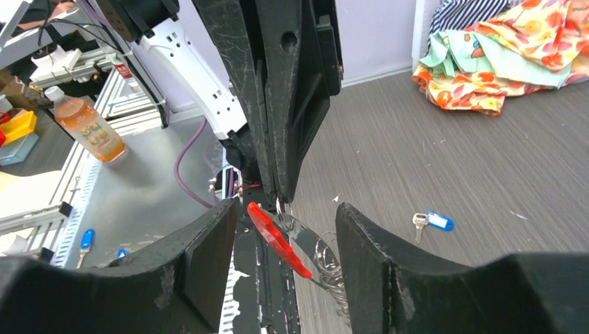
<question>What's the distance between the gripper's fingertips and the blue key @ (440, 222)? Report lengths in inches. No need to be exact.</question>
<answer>17in.</answer>
